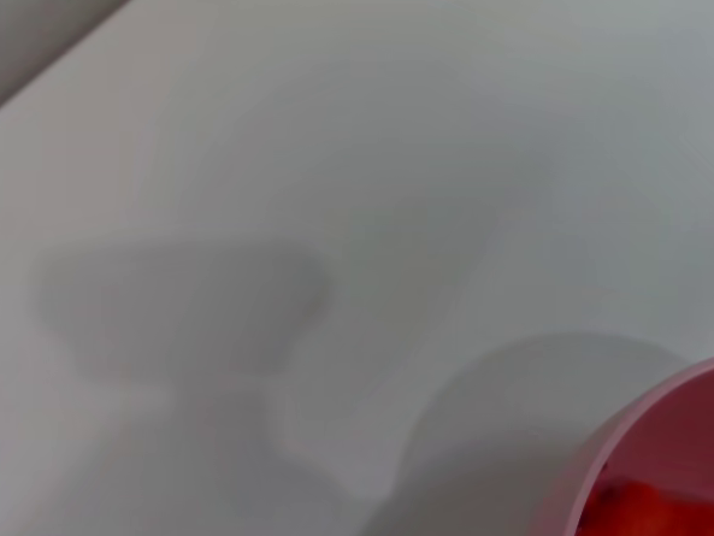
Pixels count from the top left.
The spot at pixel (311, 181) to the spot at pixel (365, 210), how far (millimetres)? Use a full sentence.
The spot at pixel (311, 181) and the spot at pixel (365, 210) sit about 24 mm from each other.
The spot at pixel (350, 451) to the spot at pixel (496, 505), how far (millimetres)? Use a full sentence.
The spot at pixel (350, 451) and the spot at pixel (496, 505) sit about 51 mm from each other.
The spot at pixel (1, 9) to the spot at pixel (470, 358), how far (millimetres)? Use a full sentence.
The spot at pixel (1, 9) and the spot at pixel (470, 358) sit about 228 mm from each other.
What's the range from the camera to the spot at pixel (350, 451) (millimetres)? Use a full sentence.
The spot at pixel (350, 451) lies at roughly 249 mm from the camera.
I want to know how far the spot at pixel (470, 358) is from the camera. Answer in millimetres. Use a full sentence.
The distance from the camera to the spot at pixel (470, 358) is 263 mm.
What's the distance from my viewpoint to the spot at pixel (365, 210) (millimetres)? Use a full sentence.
The spot at pixel (365, 210) has a depth from the camera of 282 mm.
